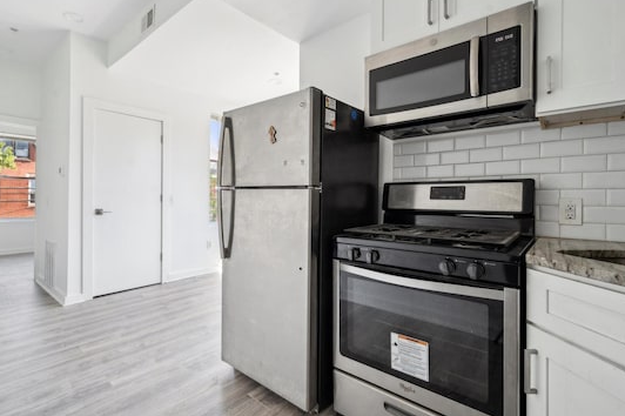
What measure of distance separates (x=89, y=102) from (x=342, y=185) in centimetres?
315

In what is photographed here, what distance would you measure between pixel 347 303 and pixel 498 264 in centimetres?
71

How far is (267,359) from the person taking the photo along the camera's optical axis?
183cm

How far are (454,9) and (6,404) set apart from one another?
3043 mm

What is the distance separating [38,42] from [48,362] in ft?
11.4

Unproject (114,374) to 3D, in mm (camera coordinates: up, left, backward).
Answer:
(-1048, 1255, -2030)

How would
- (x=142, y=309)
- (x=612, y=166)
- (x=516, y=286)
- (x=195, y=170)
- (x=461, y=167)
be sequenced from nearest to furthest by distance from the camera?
1. (x=516, y=286)
2. (x=612, y=166)
3. (x=461, y=167)
4. (x=142, y=309)
5. (x=195, y=170)

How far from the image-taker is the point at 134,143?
3.76 m

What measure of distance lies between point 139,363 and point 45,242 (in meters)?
2.84

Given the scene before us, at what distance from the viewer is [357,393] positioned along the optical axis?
5.25ft

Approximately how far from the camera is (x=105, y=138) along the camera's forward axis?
3.50 meters

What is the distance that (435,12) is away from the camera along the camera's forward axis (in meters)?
1.60

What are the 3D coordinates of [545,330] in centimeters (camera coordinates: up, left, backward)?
(-40, -76, -114)

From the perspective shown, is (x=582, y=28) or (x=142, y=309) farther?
(x=142, y=309)

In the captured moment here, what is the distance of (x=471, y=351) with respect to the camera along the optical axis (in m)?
1.30

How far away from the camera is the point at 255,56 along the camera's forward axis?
328 cm

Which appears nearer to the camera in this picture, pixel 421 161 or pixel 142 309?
pixel 421 161

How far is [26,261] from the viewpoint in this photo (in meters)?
5.50

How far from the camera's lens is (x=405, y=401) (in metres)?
1.46

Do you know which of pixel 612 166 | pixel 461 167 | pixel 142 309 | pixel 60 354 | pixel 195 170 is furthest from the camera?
pixel 195 170

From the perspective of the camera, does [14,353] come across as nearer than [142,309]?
Yes

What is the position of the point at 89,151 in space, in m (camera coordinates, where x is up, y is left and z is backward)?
(0.62, 2.41, -3.38)

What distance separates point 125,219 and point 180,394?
8.26 feet
